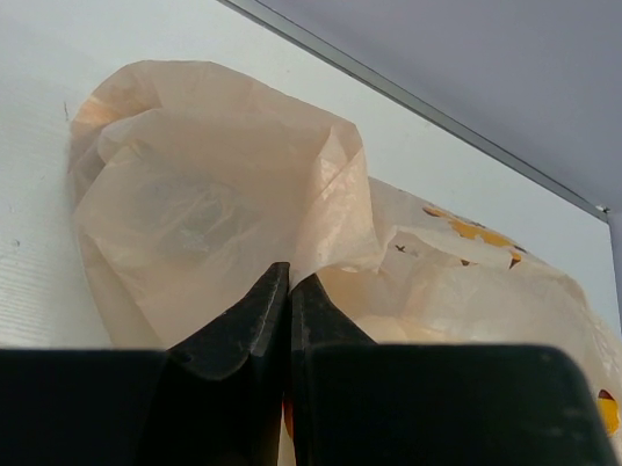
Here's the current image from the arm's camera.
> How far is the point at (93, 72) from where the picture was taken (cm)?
40 cm
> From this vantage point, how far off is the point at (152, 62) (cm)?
43 cm
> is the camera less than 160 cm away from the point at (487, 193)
Yes
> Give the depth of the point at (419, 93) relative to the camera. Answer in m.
0.64 m
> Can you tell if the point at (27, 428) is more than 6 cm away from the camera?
No
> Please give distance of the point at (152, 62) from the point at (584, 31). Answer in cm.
47 cm
